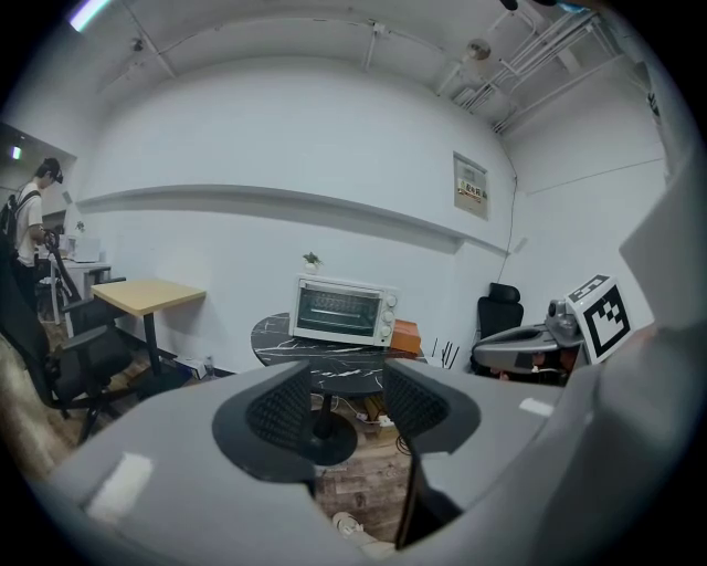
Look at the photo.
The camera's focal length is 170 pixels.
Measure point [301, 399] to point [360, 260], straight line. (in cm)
114.5 centimeters
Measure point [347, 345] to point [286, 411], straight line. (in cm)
64.6 centimeters
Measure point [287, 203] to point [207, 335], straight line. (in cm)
119.1 centimeters
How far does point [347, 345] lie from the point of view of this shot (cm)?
68.0 centimeters
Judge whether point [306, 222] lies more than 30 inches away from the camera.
yep
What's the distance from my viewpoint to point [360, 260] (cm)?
120.2 centimeters
